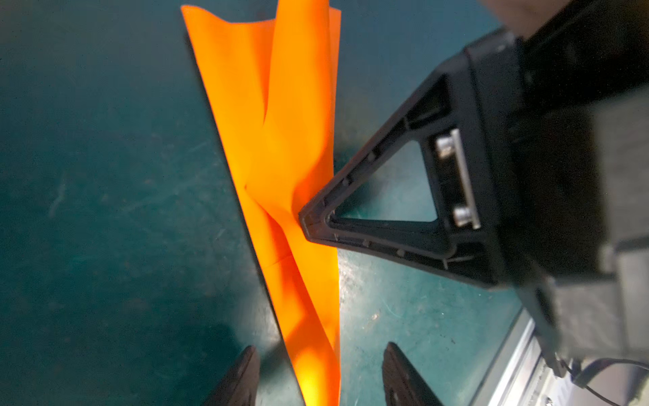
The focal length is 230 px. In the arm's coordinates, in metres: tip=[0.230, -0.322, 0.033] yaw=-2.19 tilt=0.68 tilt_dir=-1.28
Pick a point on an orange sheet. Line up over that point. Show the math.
Orange sheet: pixel (267, 64)
Spot straight below the gripper: (299, 328)
Offset right in the image ≈ -0.018 m
Offset up in the image ≈ 0.121 m
Image right, in the arm's axes = (cos(yaw), sin(yaw)) = (cos(-2.19), sin(-2.19)) = (-0.580, -0.814)
Image up, in the arm's axes = (-sin(yaw), cos(yaw)) = (0.814, -0.580)
Move = offset right × image right + offset up × image up = -0.018 × (-0.580, -0.814) + 0.121 × (0.814, -0.580) = (0.109, -0.056) m
New position = tip + move = (0.230, -0.322) + (0.109, -0.056) = (0.339, -0.378) m
Length of the move = √(0.109² + (-0.056)²) = 0.123 m
Already lined up (within 0.02 m)? 0.123 ≥ 0.02, so no
